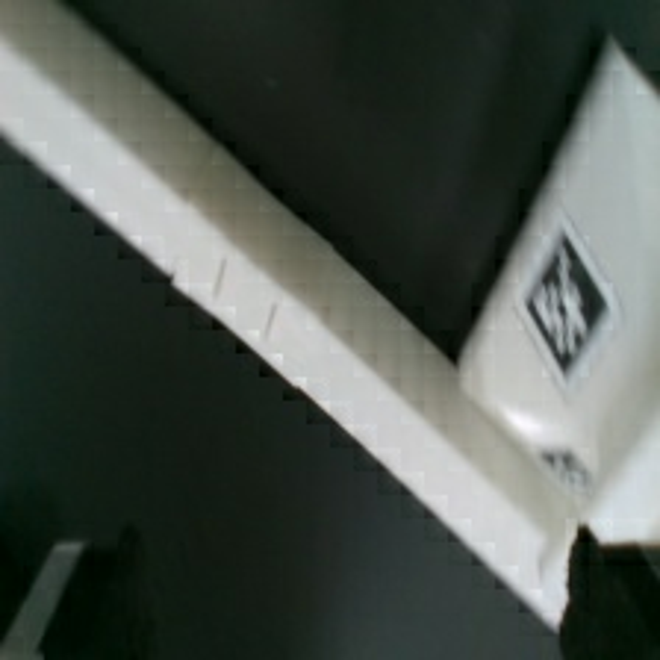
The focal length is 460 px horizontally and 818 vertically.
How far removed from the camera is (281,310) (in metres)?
0.171

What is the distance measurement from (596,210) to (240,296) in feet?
0.405

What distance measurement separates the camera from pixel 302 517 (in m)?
0.253

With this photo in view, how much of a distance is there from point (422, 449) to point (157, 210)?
0.362 ft

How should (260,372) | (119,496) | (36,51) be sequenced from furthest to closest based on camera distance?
(119,496) → (260,372) → (36,51)

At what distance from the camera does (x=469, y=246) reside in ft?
0.604

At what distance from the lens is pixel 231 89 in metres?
0.179

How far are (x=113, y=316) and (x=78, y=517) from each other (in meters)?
0.104

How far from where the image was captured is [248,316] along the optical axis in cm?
17.4

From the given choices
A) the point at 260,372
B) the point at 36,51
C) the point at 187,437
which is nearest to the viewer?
the point at 36,51

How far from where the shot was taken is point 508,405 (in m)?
0.184

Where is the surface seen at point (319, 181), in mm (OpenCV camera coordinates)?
(-6, -32, 185)

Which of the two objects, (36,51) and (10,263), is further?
(10,263)

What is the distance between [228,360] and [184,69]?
0.261 feet

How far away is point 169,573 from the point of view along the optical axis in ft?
0.954

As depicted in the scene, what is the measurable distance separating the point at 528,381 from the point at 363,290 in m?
0.066

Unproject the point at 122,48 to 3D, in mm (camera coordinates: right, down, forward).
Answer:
(-82, -60, 180)

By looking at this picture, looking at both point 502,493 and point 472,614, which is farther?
point 472,614

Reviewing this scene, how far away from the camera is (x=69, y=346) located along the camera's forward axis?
0.239 metres

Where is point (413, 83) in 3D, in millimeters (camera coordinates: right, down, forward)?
(28, -49, 167)

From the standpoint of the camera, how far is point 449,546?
0.240 meters

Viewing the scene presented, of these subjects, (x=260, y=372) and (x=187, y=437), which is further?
(x=187, y=437)
